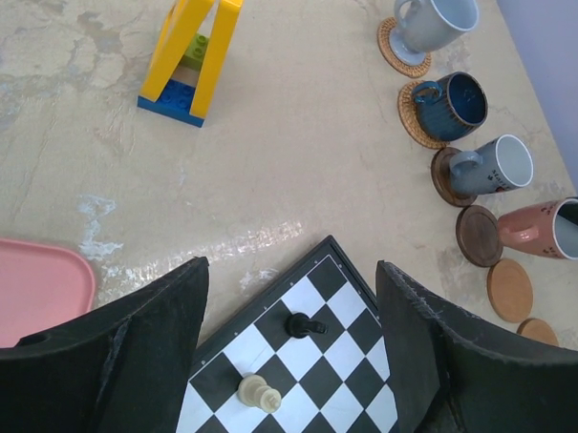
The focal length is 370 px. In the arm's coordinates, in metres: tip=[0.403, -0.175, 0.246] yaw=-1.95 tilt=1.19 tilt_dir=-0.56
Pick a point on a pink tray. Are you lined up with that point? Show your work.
Pink tray: at (48, 282)
Spot straight below the gripper: (199, 301)
Offset right in the picture ≈ -0.121 m
Offset up in the picture ≈ 0.011 m
Picture right, in the arm's axes = (cos(yaw), sin(yaw)) = (cos(-1.95), sin(-1.95)) = (-0.370, -0.929)
Picture up, in the arm's axes = (-sin(yaw), cos(yaw)) = (0.929, -0.370)
Move = offset right × picture right + offset up × picture up = -0.121 × (-0.370, -0.929) + 0.011 × (0.929, -0.370) = (0.055, 0.108) m
Target = tip + move = (0.403, -0.175) + (0.055, 0.108) = (0.458, -0.067) m
Distance to move = √(0.055² + 0.108²) = 0.121 m
Lined up (within 0.02 m)? 0.121 ≥ 0.02, so no
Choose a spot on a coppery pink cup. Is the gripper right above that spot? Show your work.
Coppery pink cup: at (533, 230)
Spot straight below the gripper: (199, 301)
Offset right in the picture ≈ 0.346 m
Offset up in the picture ≈ 0.082 m
Picture right, in the arm's axes = (cos(yaw), sin(yaw)) = (cos(-1.95), sin(-1.95)) = (-0.370, -0.929)
Picture up, in the arm's axes = (-sin(yaw), cos(yaw)) = (0.929, -0.370)
Move = offset right × picture right + offset up × picture up = 0.346 × (-0.370, -0.929) + 0.082 × (0.929, -0.370) = (-0.052, -0.352) m
Target = tip + move = (0.403, -0.175) + (-0.052, -0.352) = (0.351, -0.527) m
Distance to move = √((-0.052)² + (-0.352)²) = 0.356 m
Lined up (within 0.02 m)? 0.356 ≥ 0.02, so no
